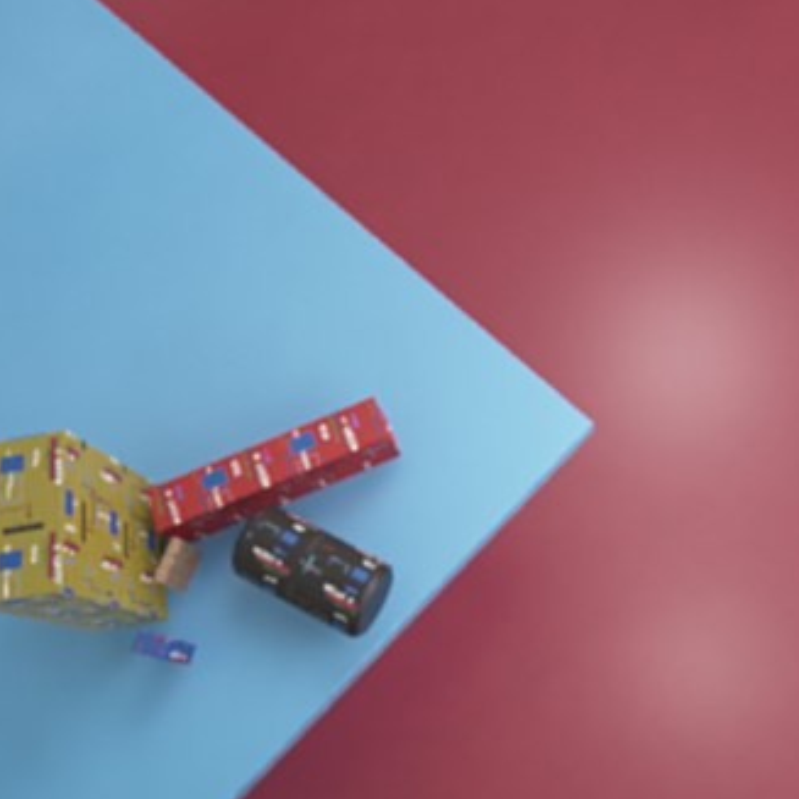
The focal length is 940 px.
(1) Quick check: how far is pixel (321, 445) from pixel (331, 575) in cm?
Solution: 11
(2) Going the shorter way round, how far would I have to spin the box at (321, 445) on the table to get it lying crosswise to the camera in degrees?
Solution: 20
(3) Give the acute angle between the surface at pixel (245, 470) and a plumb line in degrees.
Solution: 90
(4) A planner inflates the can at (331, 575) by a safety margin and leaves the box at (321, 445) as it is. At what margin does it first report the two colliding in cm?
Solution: 1
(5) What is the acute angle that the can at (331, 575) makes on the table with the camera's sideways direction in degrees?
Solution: 28
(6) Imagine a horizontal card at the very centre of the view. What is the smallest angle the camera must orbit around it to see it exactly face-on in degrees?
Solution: 22
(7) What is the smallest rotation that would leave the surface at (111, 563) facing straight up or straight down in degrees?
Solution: 90
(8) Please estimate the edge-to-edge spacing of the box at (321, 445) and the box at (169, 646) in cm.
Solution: 8
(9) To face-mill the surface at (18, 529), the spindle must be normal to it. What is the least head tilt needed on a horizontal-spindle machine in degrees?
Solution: 90
